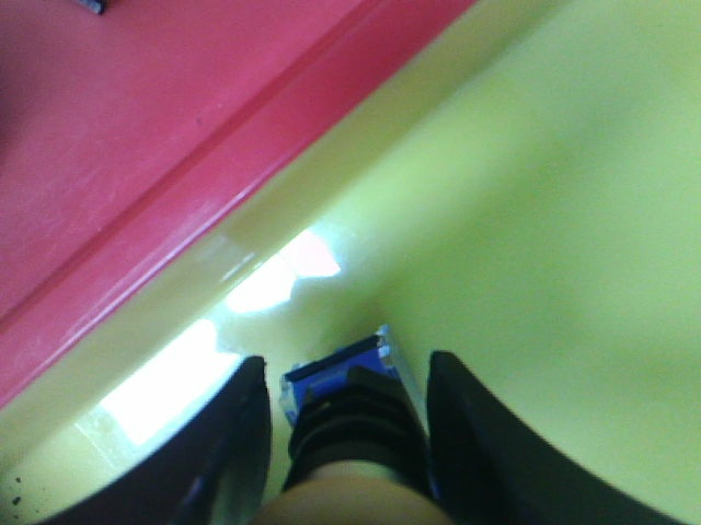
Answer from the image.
Which one is closer up, point x=324, y=38 or point x=375, y=458?
point x=375, y=458

Which one is closer up, point x=163, y=60 or point x=251, y=488?
point x=251, y=488

Which one is closer up, point x=165, y=194 or point x=331, y=416?
point x=331, y=416

What's the distance to point x=645, y=43 from the camera position in cm? Leave out the unit.
14.5

